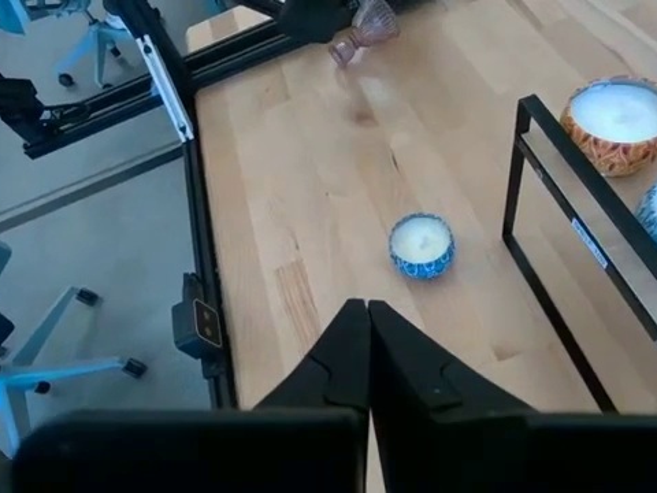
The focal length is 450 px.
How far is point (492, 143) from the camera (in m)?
0.503
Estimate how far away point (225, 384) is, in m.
0.435
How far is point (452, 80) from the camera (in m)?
0.568
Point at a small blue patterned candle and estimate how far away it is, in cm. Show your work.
Location: (422, 240)
Endpoints: (421, 212), (421, 278)
Size in the image = 278 - 212 = 66 px
Real size ~ 6.6 cm
Depth = focal length * real size / size in the image = 450 * 6.6 / 66 = 45.0 cm
